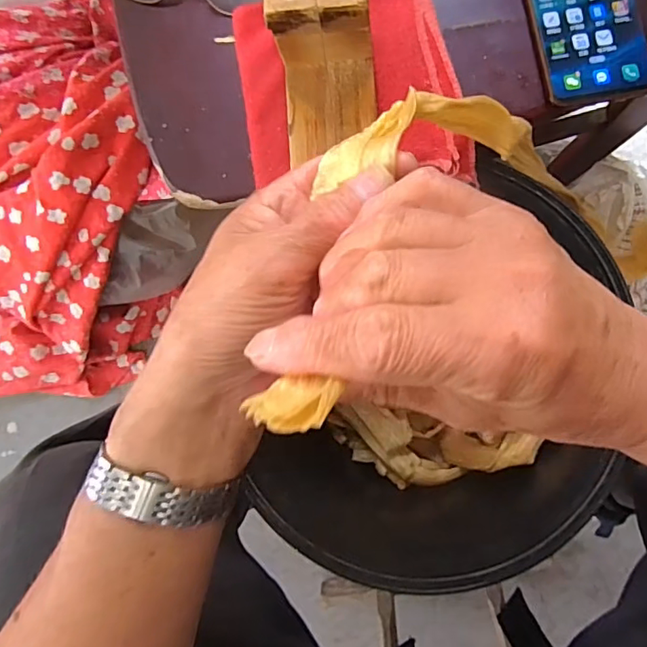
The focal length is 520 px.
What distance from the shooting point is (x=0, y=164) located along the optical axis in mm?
650

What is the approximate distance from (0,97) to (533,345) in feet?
2.377

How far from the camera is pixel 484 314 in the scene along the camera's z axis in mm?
149

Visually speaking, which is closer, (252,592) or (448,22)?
(448,22)

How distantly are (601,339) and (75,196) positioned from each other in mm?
611

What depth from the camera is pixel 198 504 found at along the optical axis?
24.5cm

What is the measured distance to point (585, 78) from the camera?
1.038 ft

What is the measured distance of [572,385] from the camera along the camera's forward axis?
15.5 cm

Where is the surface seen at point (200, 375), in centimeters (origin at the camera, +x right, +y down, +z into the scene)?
(-4.7, 1.8, 22.0)

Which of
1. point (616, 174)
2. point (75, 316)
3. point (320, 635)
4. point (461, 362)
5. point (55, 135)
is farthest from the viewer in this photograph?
point (320, 635)

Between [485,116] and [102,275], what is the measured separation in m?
0.535

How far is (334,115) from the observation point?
0.333m

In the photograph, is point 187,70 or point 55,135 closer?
point 187,70

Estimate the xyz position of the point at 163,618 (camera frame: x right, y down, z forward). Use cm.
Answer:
(-6.5, 12.2, 25.7)

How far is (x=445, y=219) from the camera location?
0.557ft

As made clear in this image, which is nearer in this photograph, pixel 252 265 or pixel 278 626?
pixel 252 265

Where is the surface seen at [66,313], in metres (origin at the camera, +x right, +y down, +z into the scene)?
(-0.327, -0.022, 0.721)

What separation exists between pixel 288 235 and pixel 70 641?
0.600ft

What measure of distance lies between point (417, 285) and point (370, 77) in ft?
0.762

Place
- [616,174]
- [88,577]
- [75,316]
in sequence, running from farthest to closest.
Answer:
[75,316]
[616,174]
[88,577]

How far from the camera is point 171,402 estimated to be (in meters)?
0.227

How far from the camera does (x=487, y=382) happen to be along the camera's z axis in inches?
5.91

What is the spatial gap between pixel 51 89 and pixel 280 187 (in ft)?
1.895
